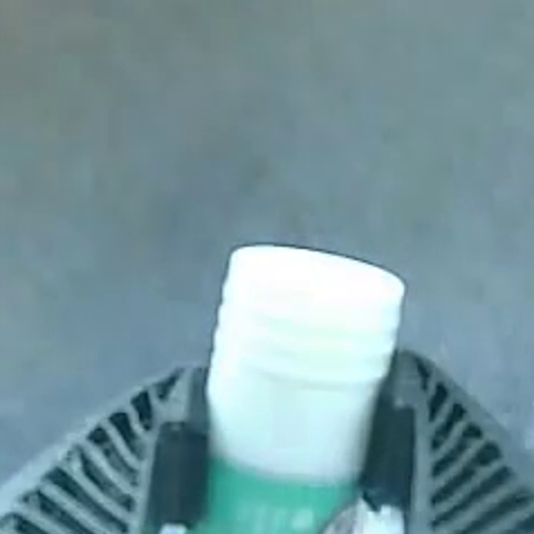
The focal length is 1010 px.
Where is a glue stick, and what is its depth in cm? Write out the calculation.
Location: (306, 330)
Endpoints: (210, 488), (356, 516)
Size in the image = √((356 − 210)² + (516 − 488)²) = 149 px
Actual size ≈ 1.8 cm
Depth = focal length × actual size / size in the image = 1010 × 1.8 / 149 = 12.2 cm
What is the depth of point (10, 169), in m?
0.492
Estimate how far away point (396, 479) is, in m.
0.120
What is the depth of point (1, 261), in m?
0.475
